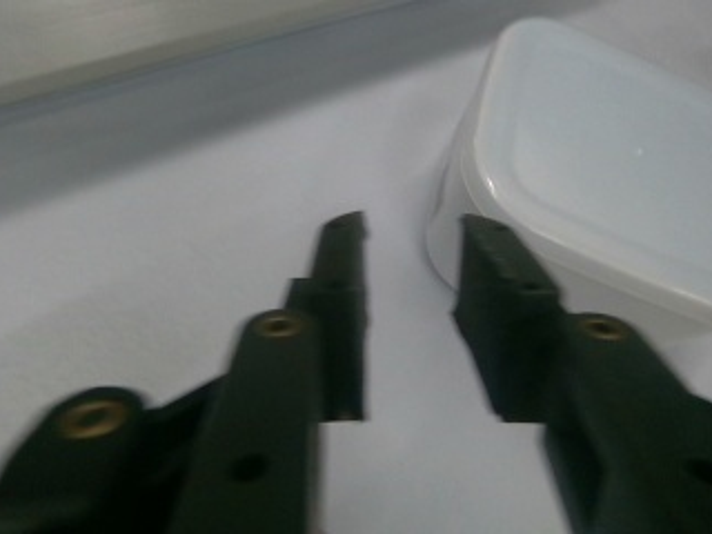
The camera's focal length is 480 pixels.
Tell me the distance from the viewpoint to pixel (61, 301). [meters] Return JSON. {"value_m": 0.17}
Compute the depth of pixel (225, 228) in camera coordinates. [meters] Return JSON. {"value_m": 0.19}
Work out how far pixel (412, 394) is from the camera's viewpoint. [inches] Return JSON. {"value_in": 7}
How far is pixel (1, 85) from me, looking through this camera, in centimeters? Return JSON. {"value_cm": 19}
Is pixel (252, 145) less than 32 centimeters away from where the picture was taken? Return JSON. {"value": true}
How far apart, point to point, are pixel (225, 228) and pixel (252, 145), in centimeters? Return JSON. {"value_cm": 4}
